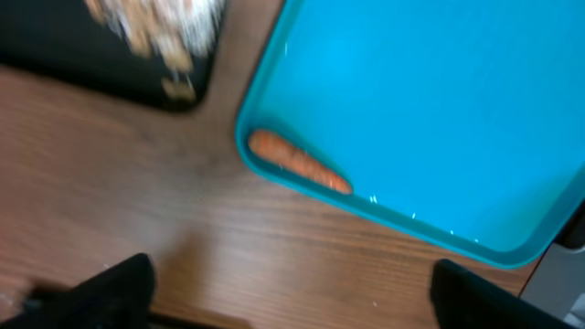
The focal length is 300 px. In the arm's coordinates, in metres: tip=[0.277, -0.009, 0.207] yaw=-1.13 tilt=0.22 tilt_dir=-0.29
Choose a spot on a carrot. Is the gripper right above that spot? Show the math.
Carrot: at (269, 145)
Going straight down, the gripper lands at: (262, 143)
Offset right in the picture ≈ 0.005 m
Offset up in the picture ≈ -0.003 m
Picture right, in the arm's axes = (cos(yaw), sin(yaw)) = (cos(-1.13), sin(-1.13)) = (0.427, -0.904)
Picture up, in the arm's axes = (-sin(yaw), cos(yaw)) = (0.904, 0.427)
Move = offset right · picture right + offset up · picture up = 0.005 · (0.427, -0.904) + (-0.003) · (0.904, 0.427) = (-0.001, -0.006) m
Target = tip + move = (0.277, -0.009) + (-0.001, -0.006) = (0.276, -0.015) m
Distance to move = √((-0.001)² + (-0.006)²) = 0.006 m
Lined up (within 0.02 m)? 0.006 < 0.02, so yes
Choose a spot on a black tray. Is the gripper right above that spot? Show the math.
Black tray: at (56, 44)
Going straight down, the gripper lands at: (262, 143)
Offset right in the picture ≈ -0.173 m
Offset up in the picture ≈ 0.084 m
Picture right, in the arm's axes = (cos(yaw), sin(yaw)) = (cos(-1.13), sin(-1.13)) = (0.427, -0.904)
Picture up, in the arm's axes = (-sin(yaw), cos(yaw)) = (0.904, 0.427)
Move = offset right · picture right + offset up · picture up = -0.173 · (0.427, -0.904) + 0.084 · (0.904, 0.427) = (0.002, 0.192) m
Target = tip + move = (0.277, -0.009) + (0.002, 0.192) = (0.279, 0.183) m
Distance to move = √(0.002² + 0.192²) = 0.192 m
Lined up (within 0.02 m)? 0.192 ≥ 0.02, so no
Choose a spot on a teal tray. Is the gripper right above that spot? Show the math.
Teal tray: at (423, 90)
Going straight down, the gripper lands at: (262, 143)
Offset right in the picture ≈ 0.167 m
Offset up in the picture ≈ 0.046 m
Picture right, in the arm's axes = (cos(yaw), sin(yaw)) = (cos(-1.13), sin(-1.13)) = (0.427, -0.904)
Picture up, in the arm's axes = (-sin(yaw), cos(yaw)) = (0.904, 0.427)
Move = offset right · picture right + offset up · picture up = 0.167 · (0.427, -0.904) + 0.046 · (0.904, 0.427) = (0.113, -0.131) m
Target = tip + move = (0.277, -0.009) + (0.113, -0.131) = (0.390, -0.140) m
Distance to move = √(0.113² + (-0.131)²) = 0.173 m
Lined up (within 0.02 m)? 0.173 ≥ 0.02, so no
